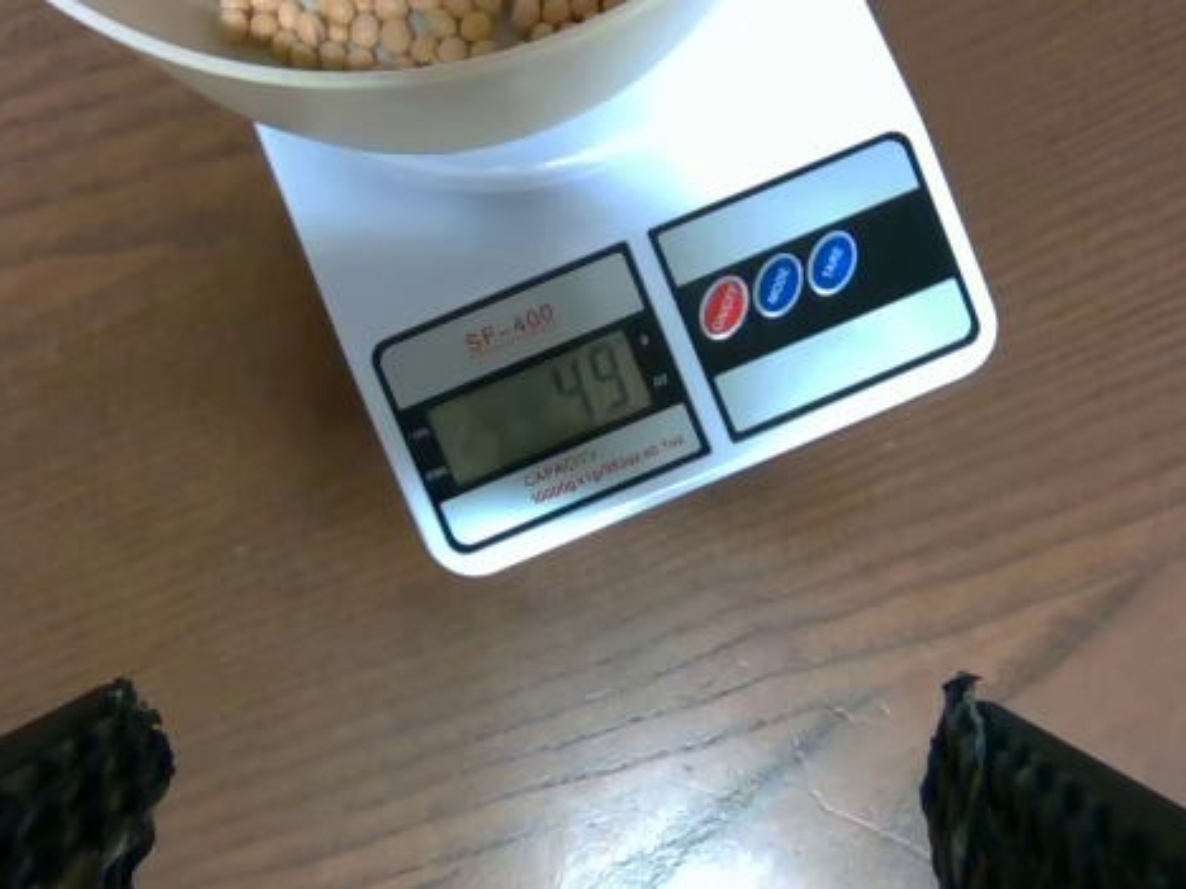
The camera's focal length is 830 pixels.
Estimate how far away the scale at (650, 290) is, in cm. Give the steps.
True size ≈ 15.0 cm
Edges: (348, 361), (924, 131)
Size in pixels = sqrt((924 - 348)^2 + (361 - 131)^2) = 620 px
Distance = focal length * true size / size in pixels = 830 * 15.0 / 620 = 20.1 cm
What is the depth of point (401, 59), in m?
0.180
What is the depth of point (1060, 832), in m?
0.076
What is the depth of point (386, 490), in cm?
21.7
